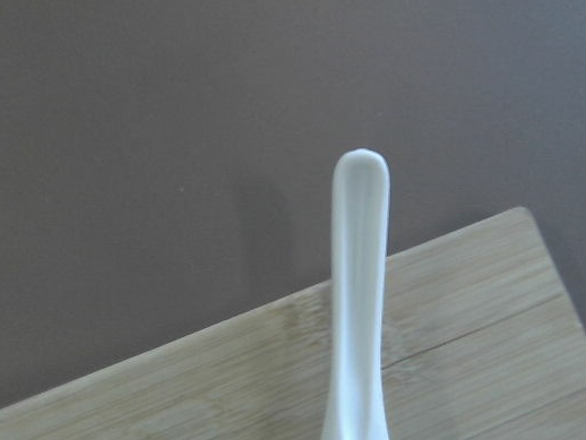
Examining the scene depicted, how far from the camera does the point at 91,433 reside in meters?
0.165

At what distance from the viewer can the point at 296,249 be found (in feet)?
0.631

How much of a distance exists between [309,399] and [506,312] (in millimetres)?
71

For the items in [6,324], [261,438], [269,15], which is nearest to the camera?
[261,438]

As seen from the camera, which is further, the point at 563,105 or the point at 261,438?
the point at 563,105

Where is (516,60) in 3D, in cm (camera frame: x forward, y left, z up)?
(20.6, -8.8, 6.3)

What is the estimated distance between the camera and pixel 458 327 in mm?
170

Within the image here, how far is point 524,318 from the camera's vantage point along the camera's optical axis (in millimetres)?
170

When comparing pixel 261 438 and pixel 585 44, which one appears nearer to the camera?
pixel 261 438

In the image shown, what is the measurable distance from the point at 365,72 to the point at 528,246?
90mm

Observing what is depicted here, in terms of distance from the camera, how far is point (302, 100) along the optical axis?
205 mm

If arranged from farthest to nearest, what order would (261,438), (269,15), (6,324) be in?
(269,15), (6,324), (261,438)

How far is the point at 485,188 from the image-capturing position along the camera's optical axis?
7.70 inches

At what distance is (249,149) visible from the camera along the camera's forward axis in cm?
20.1

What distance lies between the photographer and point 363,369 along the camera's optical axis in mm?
157

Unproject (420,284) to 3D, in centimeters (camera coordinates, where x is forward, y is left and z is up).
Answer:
(17.3, -4.2, -2.1)

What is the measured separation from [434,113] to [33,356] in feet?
0.564

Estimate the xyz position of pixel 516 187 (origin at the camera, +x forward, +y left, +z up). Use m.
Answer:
(0.195, -0.084, 0.012)

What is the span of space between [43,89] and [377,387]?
0.167 m

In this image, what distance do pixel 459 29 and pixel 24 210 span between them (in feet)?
0.597

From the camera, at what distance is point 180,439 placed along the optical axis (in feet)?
0.537

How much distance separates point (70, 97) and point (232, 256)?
8.9 cm
